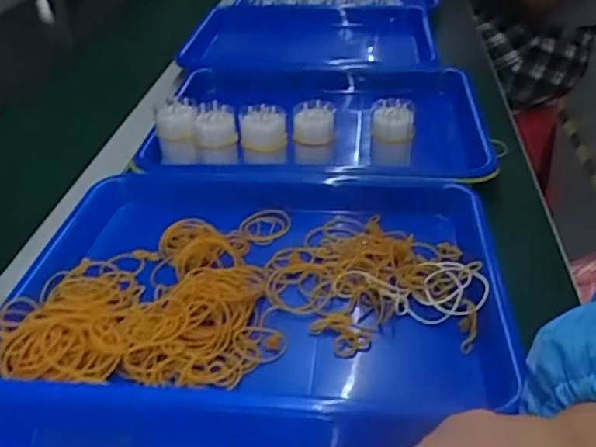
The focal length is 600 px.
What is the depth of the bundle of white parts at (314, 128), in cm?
54.5
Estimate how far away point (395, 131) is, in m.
0.537
